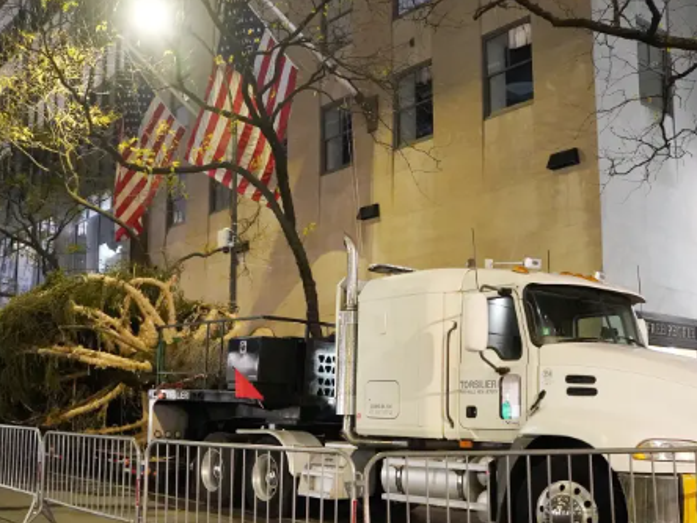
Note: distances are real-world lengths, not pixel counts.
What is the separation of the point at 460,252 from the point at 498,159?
198 cm

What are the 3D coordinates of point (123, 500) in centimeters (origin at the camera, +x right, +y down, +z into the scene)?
(-241, 255, 923)

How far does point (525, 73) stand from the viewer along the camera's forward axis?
1724 centimetres

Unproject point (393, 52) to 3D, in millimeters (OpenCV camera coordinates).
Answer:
(1015, -4755, 19937)

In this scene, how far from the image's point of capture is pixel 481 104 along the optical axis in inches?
697

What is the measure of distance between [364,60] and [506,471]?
45.1ft

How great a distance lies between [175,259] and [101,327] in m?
12.1

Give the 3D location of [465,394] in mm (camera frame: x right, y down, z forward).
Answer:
(1225, 1401, 9163)

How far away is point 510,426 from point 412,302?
5.81ft

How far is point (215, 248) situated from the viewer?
79.5 ft

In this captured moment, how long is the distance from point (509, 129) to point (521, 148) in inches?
21.1

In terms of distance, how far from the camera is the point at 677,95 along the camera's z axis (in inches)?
649

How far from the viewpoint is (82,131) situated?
2200 cm

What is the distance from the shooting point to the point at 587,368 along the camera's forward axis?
27.2ft

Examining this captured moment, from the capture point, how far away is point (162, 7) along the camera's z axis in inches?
727

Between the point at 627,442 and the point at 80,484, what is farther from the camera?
the point at 80,484

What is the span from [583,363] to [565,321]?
0.76 metres

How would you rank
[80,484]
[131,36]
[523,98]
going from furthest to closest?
[131,36] → [523,98] → [80,484]

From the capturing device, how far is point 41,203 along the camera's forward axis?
96.4 feet

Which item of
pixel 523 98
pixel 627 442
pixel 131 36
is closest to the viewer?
pixel 627 442

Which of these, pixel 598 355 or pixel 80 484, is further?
pixel 80 484

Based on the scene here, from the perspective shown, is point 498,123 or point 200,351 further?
point 498,123

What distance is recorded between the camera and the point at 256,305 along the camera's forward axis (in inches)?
907
